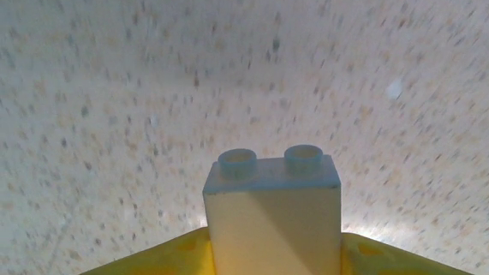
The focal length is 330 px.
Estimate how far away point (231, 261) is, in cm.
8.5
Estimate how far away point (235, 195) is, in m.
0.080
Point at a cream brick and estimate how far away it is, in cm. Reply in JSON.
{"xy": [272, 235], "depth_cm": 8.3}
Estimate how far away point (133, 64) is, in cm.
15.3
